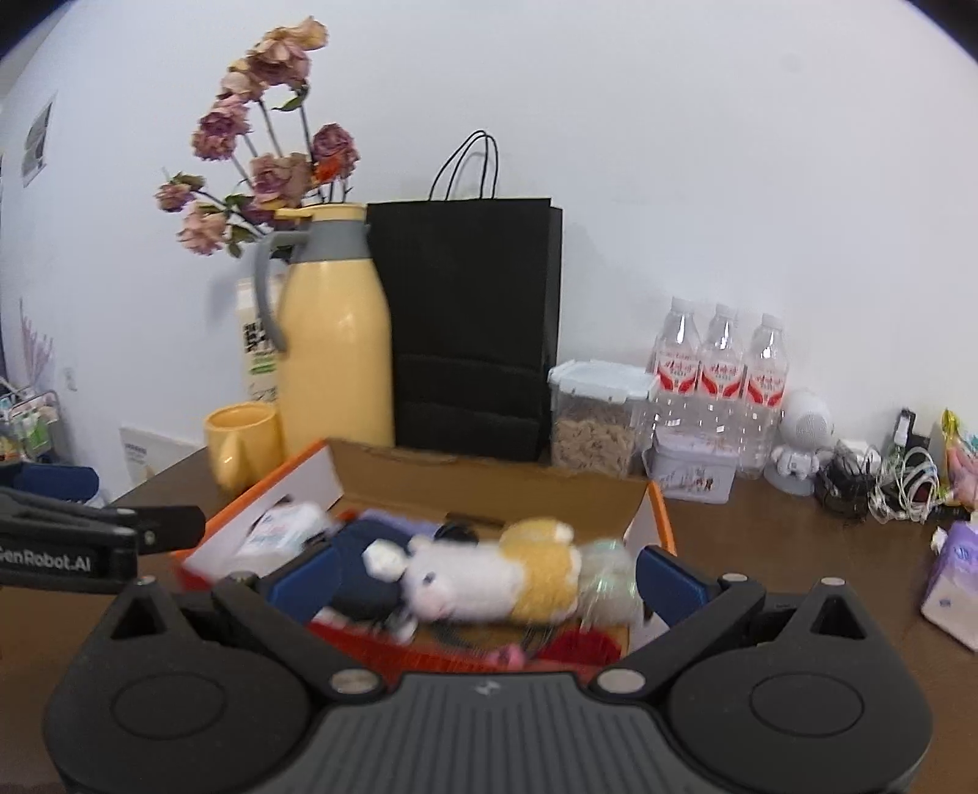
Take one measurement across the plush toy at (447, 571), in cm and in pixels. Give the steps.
Physical size ≈ 13.9 cm
Opposite edges: (367, 571), (579, 571)
Apparent size = 579 - 367 = 212 px
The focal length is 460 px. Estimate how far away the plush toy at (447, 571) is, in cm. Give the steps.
Distance = focal length × physical size / apparent size = 460 × 13.9 / 212 = 30.2 cm
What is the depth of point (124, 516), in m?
0.129
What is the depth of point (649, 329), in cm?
58.6
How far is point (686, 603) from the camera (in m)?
0.098
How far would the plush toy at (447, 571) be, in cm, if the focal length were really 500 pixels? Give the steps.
Distance = focal length × physical size / apparent size = 500 × 13.9 / 212 = 32.8 cm
